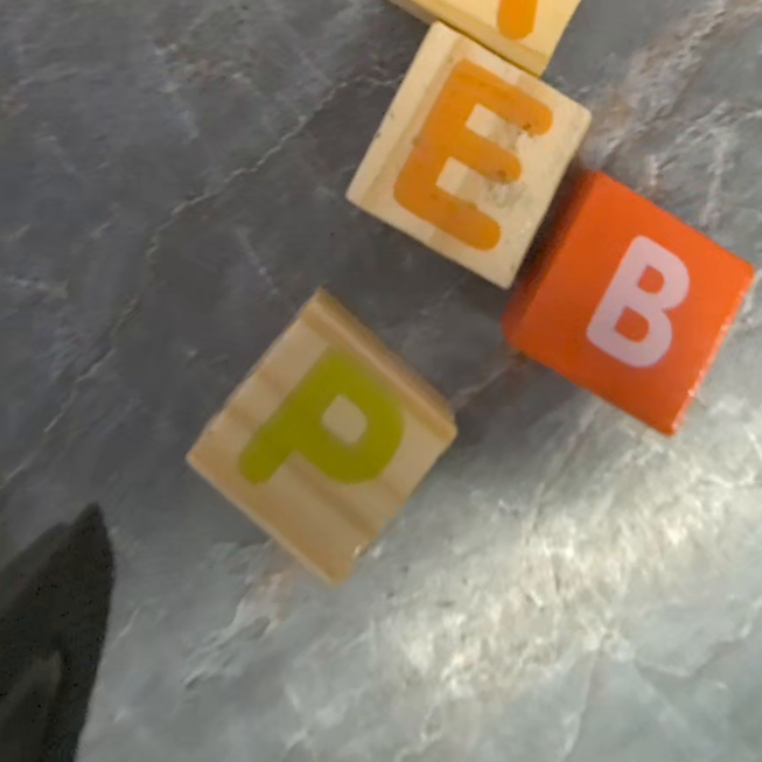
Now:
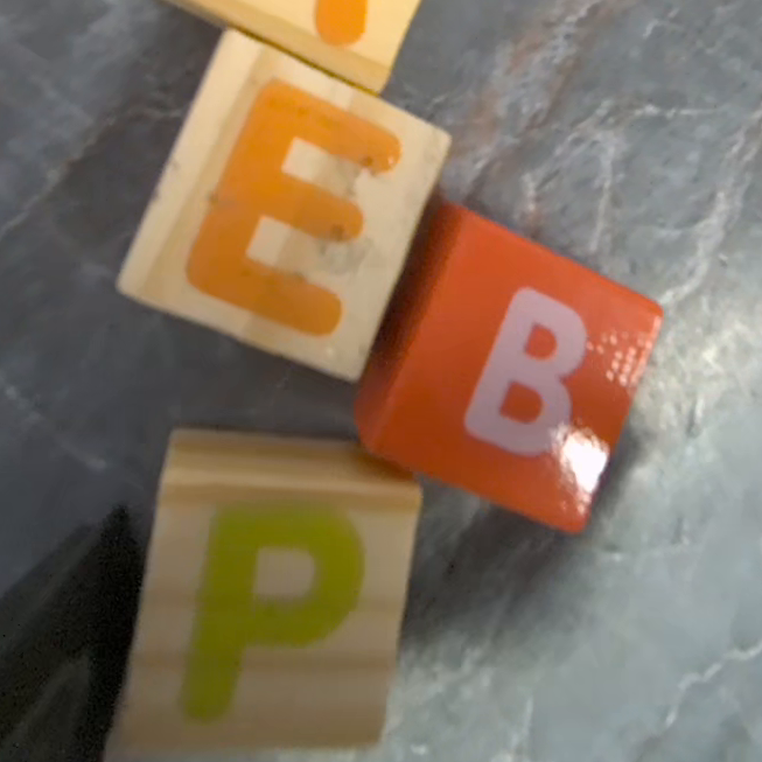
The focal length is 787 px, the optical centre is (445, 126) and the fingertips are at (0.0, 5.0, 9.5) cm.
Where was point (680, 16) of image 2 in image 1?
out of view
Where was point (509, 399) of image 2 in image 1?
[623, 321]
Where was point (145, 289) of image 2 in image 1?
[364, 200]
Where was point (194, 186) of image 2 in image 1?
[404, 130]
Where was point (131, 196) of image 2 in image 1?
[354, 140]
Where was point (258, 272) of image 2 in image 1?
[443, 198]
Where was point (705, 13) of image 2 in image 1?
out of view
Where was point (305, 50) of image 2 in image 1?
[488, 40]
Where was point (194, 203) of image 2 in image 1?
[403, 143]
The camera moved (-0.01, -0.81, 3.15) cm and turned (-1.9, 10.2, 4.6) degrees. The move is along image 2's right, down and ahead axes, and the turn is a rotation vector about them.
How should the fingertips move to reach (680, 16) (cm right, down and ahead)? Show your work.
Match in image 1: out of view, so can't triangulate
Depth ~ 11.7 cm
Right of the camera = (x - centre x) * depth / focal length = (680 - 445) * 11.7 / 787 = 3.5 cm
Down from the camera = (y - centre y) * depth / focal length = (16 - 126) * 11.7 / 787 = -1.6 cm
Offset = (right, down, depth) - fingertips = (3.5, -1.6, 11.7) - (0.0, 5.0, 9.5) = (3.5, -6.6, 2.2) cm
Would closing now pinch that exact spot? no
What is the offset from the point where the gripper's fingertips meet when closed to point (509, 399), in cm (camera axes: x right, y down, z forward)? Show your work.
Match in image 1: (623, 321)
Lens distortion: small
Corrected for the turn = (623, 321) rotated by (1.9, -10.2, -4.6) degrees = (493, 280)
Shift in y = 280 - 399 = -119 px
Pixels from centre = 280 - 126 = 154 px
Depth = (focal length * move down - pixels from centre * move ahead) / shift = (787 * (-0.81) - 154 * 3.15) / (-119) = (-637.47 - 485.1) / (-119) = -1122.57 / (-119) = 9.4 cm
Right of the camera ~ 0.8 cm
Down from the camera ~ 3.1 cm
Offset = (right, down, depth) - fingertips = (0.8, 3.1, 9.4) - (0.0, 5.0, 9.5) = (0.8, -1.9, -0.1) cm
Would closing now pinch that exact spot? no
